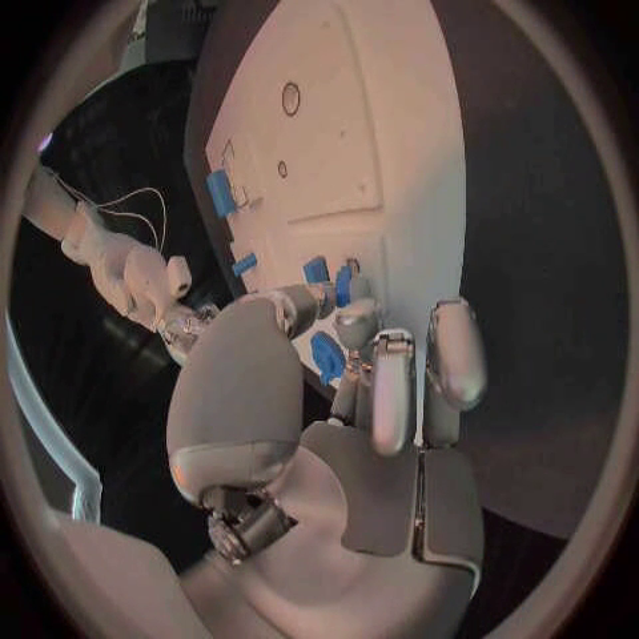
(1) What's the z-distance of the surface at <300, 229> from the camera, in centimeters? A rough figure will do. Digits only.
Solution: 17
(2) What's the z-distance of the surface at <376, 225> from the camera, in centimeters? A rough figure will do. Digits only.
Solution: 12
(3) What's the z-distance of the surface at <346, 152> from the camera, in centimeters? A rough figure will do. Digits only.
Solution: 10
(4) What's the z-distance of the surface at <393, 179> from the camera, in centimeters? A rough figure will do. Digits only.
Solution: 9
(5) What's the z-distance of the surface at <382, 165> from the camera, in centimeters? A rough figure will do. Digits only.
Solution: 9
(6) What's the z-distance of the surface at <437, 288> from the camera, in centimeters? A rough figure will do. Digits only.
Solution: 11
